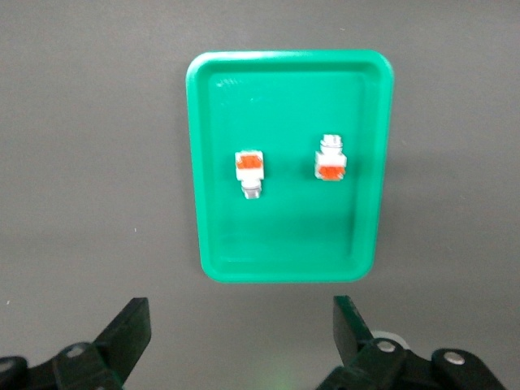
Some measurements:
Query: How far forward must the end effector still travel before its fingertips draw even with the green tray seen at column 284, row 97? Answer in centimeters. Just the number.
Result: 28.3
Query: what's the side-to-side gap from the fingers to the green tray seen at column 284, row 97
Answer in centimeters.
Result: 4.0 right
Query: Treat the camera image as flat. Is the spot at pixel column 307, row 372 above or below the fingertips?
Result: below
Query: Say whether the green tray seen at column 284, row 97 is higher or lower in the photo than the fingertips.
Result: higher
